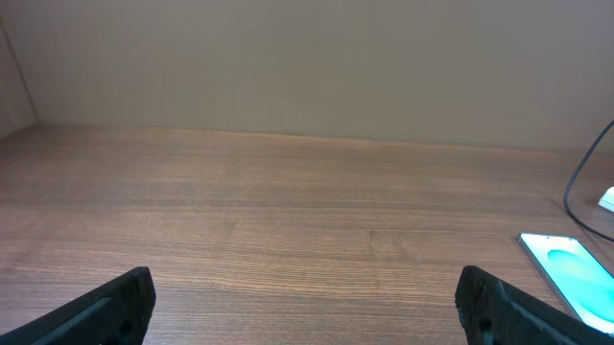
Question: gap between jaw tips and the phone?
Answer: 37.5 centimeters

